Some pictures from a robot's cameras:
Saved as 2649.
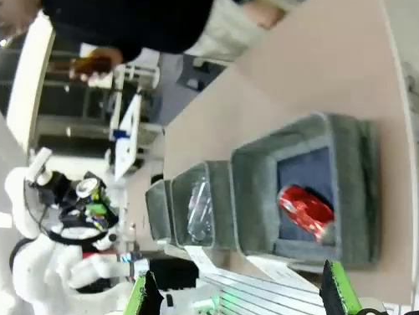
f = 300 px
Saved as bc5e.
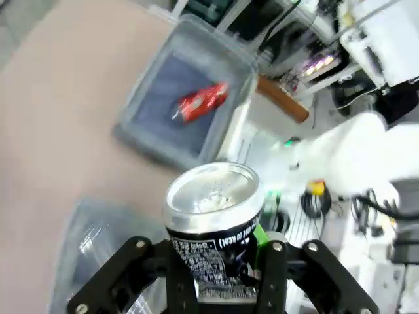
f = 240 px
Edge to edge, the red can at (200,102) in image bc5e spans 58 millimeters.
